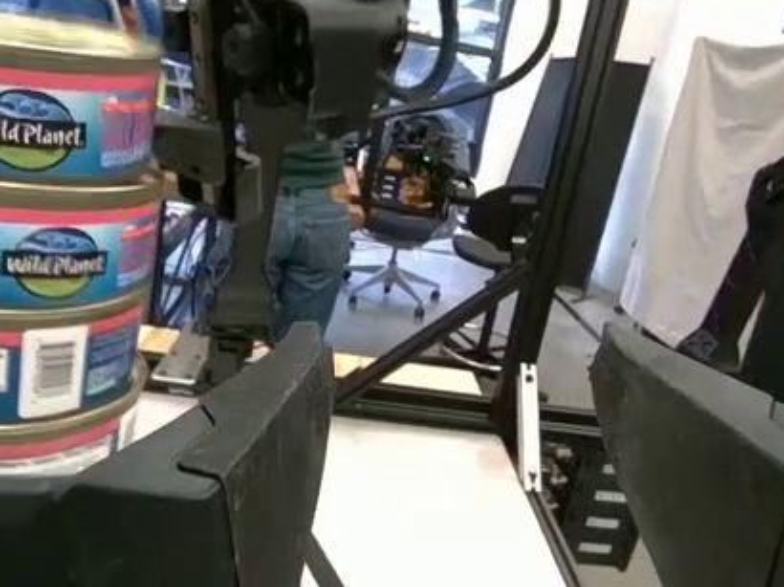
The fingertips would come level with the blue-and-red-labelled tin at (18, 92) after a forward move of 82mm.
To line the gripper up with the blue-and-red-labelled tin at (18, 92), it should move 120mm left and 38mm up.
